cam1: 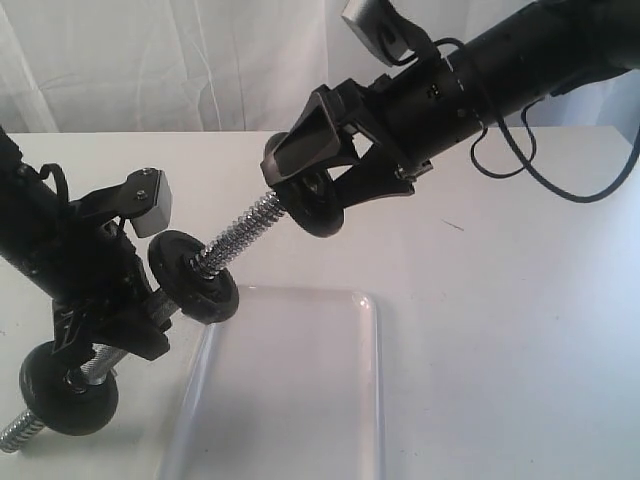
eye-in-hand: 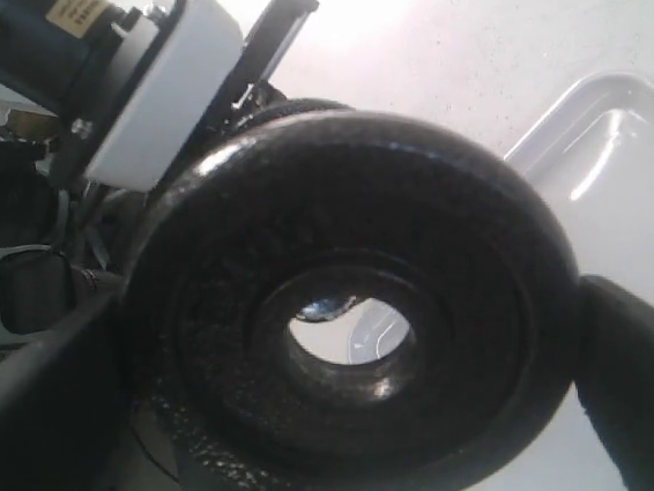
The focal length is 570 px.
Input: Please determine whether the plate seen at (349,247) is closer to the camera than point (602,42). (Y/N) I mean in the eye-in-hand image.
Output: Y.
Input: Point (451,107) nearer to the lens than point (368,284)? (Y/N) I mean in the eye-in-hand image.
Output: N.
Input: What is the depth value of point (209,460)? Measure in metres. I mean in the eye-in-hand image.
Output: 0.108 m.
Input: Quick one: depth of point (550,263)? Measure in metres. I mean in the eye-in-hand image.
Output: 0.098 m.
